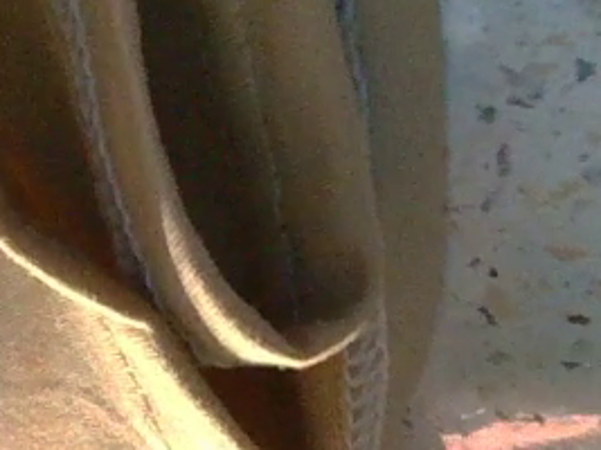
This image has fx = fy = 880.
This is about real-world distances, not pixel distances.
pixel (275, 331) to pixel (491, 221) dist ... 2.8 cm
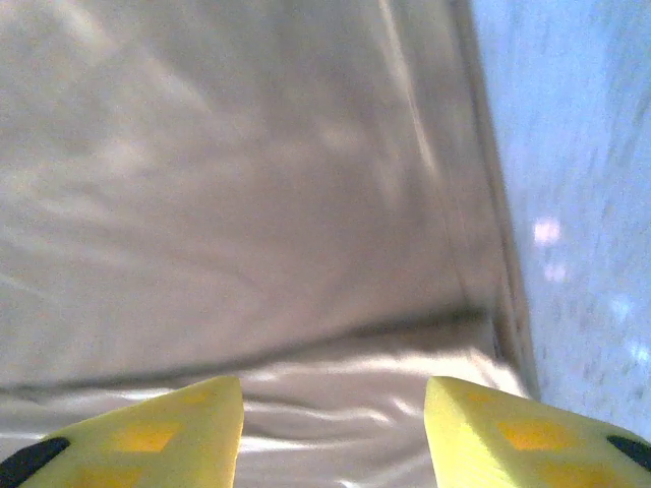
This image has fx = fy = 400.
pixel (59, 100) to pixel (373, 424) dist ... 19.2 cm
